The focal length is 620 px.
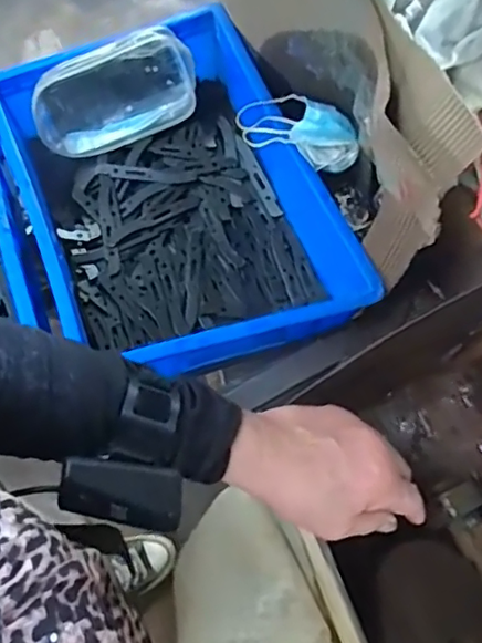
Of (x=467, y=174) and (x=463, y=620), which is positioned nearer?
(x=467, y=174)

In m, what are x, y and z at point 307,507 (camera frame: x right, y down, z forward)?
(0.038, 0.115, 0.412)

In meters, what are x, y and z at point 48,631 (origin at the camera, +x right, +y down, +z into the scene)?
(-0.072, 0.112, 0.230)

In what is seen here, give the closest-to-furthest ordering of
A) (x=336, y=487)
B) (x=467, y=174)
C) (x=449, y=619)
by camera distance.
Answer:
1. (x=336, y=487)
2. (x=467, y=174)
3. (x=449, y=619)

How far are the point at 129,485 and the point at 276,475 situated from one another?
0.100m

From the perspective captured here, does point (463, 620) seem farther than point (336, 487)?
Yes

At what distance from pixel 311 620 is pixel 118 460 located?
255 millimetres

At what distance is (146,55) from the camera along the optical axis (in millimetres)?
686

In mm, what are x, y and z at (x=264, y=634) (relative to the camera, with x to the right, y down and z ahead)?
(15, 260, 552)

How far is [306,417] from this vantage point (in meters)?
0.446

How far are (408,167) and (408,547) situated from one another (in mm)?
310

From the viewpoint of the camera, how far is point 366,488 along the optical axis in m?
0.416

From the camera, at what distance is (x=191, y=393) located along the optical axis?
0.399 m

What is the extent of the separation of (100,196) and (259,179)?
0.194 metres

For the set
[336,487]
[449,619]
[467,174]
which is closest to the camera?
[336,487]

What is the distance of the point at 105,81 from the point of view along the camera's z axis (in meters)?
0.701

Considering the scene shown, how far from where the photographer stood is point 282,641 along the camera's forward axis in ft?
1.784

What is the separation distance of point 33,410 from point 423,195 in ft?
1.093

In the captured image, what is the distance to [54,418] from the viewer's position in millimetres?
352

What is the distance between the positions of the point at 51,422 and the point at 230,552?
286 mm

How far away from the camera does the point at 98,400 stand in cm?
36.5

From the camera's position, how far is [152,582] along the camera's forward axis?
1.181 m

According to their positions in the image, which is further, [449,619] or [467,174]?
[449,619]
